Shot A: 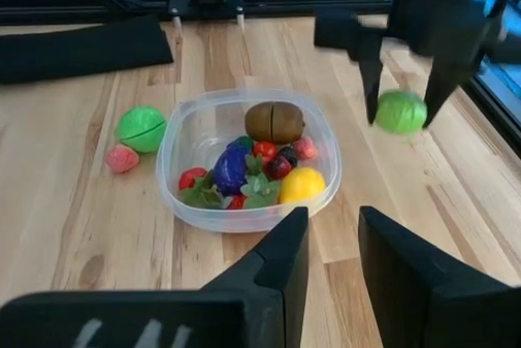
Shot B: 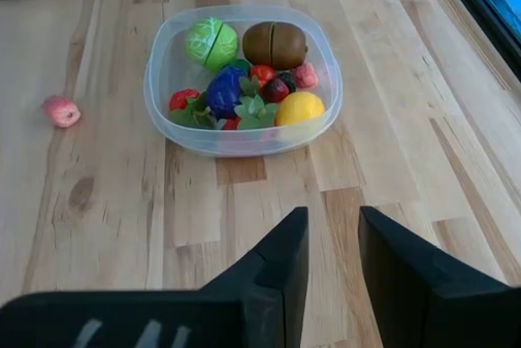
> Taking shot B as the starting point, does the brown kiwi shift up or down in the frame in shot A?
Down.
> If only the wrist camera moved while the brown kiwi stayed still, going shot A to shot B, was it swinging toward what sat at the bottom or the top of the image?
The bottom.
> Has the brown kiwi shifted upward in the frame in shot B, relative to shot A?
Yes.
